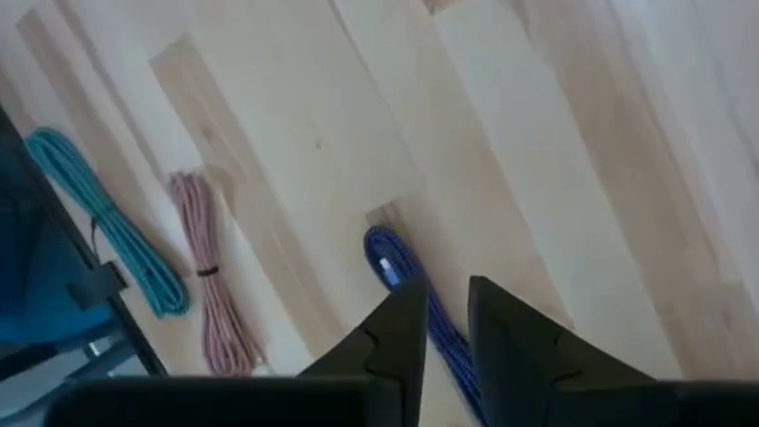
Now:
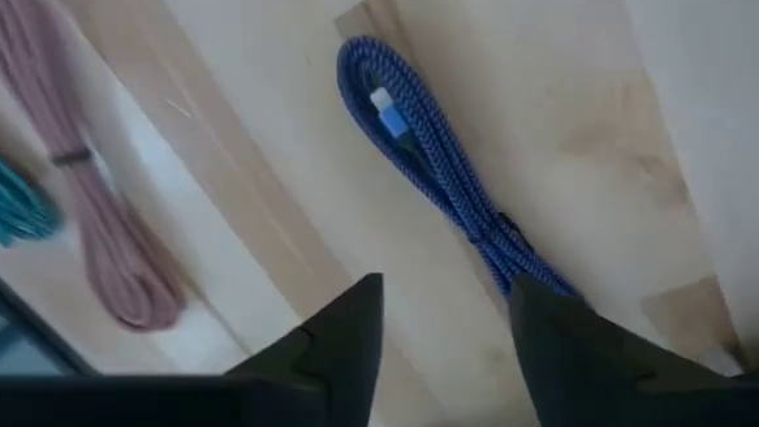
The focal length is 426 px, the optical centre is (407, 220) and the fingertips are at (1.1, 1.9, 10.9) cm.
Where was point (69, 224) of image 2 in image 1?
[195, 308]
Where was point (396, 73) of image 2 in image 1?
[397, 252]
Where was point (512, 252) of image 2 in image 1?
[465, 362]
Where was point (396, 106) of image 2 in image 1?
[394, 269]
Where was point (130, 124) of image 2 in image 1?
[244, 255]
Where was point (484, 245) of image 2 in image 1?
[445, 353]
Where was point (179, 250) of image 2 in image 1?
[258, 330]
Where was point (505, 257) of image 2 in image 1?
[461, 364]
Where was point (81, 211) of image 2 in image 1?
[206, 302]
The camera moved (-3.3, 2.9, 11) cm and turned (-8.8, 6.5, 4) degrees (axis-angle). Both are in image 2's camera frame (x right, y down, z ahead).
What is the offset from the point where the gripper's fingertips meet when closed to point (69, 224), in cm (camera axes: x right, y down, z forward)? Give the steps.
Same point in image 1: (195, 308)
Lens distortion: small
Corrected for the turn = (195, 308) rotated by (8.8, -6.5, -4) degrees = (142, 262)
Parallax in x = 142 - 69 = 73 px
Pixels from centre = 142 - 407 = -265 px
Depth = (focal length * move right - pixels from centre * move ahead) / parallax = (426 * (-3.3) - (-265) * 11) / 73 = (-1405.8 - (-2915)) / 73 = 1509.2 / 73 = 20.7 cm
Right of the camera: about -16.7 cm
Down from the camera: about 0.2 cm
Offset = (right, down, depth) - fingertips = (-16.7, 0.2, 20.7) - (1.1, 1.9, 10.9) = (-17.8, -1.7, 9.8) cm
If I closed now, would that point be between the fingertips? no
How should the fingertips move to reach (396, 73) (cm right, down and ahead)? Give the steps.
Same point in image 1: (397, 252)
Lens distortion: small
Corrected for the turn = (397, 252) rotated by (8.8, -6.5, -4) degrees = (348, 189)
Parallax in y = 189 - 73 = 116 px
Pixels from centre = 189 - 220 = -31 px
Depth = (focal length * move down - pixels from centre * move ahead) / parallax = (426 * 2.9 - (-31) * 11) / 116 = (1235.4 - (-341)) / 116 = 1576.4 / 116 = 13.6 cm
Right of the camera = (x - centre x) * depth / focal length = (396 - 407) * 13.6 / 426 = -0.4 cm
Down from the camera = (y - centre y) * depth / focal length = (73 - 220) * 13.6 / 426 = -4.7 cm
Offset = (right, down, depth) - fingertips = (-0.4, -4.7, 13.6) - (1.1, 1.9, 10.9) = (-1.5, -6.6, 2.7) cm
If I closed now, would that point be between the fingertips? no
